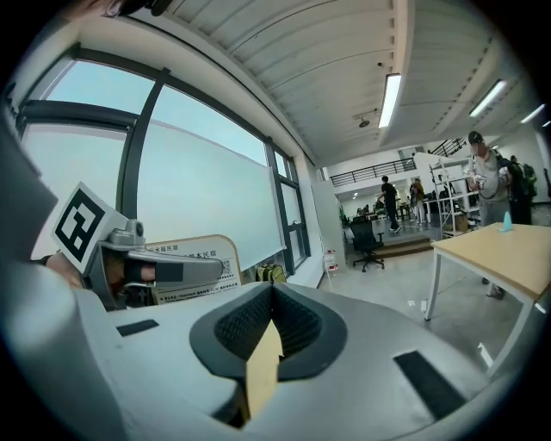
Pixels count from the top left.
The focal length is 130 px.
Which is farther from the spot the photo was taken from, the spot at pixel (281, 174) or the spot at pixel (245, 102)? the spot at pixel (281, 174)
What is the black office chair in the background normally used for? Sitting on
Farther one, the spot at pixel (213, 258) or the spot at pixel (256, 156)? the spot at pixel (256, 156)
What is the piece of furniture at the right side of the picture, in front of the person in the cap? It is a table with a light wooden top and pale legs.
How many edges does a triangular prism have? A triangular prism has nine edges.
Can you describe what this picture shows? A fisheye view past a gripper with dark, textured fingers shows a bright indoor workspace with large windows on the left, and a table and several people on the right.
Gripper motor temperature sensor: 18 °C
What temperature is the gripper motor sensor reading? 18 °C
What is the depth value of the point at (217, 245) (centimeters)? 15.4 centimeters
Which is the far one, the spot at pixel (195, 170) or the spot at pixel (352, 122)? the spot at pixel (352, 122)
